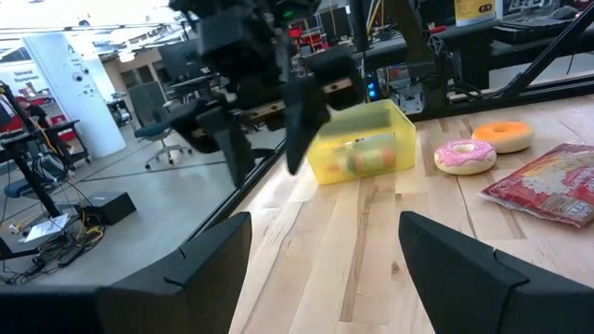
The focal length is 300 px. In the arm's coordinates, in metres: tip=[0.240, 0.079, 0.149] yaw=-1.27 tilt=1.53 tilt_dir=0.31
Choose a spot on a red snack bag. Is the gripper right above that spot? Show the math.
Red snack bag: pixel (548, 189)
Where the gripper would land: below the image
Offset right in the image: about 0.231 m
Offset up in the image: about 0.204 m
Image right, in the arm's axes = (cos(yaw), sin(yaw)) = (cos(-1.27), sin(-1.27)) = (0.296, -0.955)
Image up, in the arm's axes = (-sin(yaw), cos(yaw)) = (0.955, 0.296)
Move = offset right * image right + offset up * image up = 0.231 * (0.296, -0.955) + 0.204 * (0.955, 0.296) = (0.263, -0.160) m
New position = tip + move = (0.240, 0.079) + (0.263, -0.160) = (0.503, -0.081) m
Length of the move = sqrt(0.263^2 + (-0.160)^2) = 0.308 m
Lined up (within 0.02 m)? 0.308 >= 0.02, so no
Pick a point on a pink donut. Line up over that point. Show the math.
Pink donut: pixel (465, 157)
Where the gripper would land: below the image
Offset right in the image: about 0.195 m
Offset up in the image: about 0.313 m
Image right, in the arm's axes = (cos(yaw), sin(yaw)) = (cos(-1.27), sin(-1.27)) = (0.296, -0.955)
Image up, in the arm's axes = (-sin(yaw), cos(yaw)) = (0.955, 0.296)
Move = offset right * image right + offset up * image up = 0.195 * (0.296, -0.955) + 0.313 * (0.955, 0.296) = (0.357, -0.094) m
New position = tip + move = (0.240, 0.079) + (0.357, -0.094) = (0.597, -0.015) m
Length of the move = sqrt(0.357^2 + (-0.094)^2) = 0.369 m
Lined up already (within 0.02 m)? 0.369 >= 0.02, so no
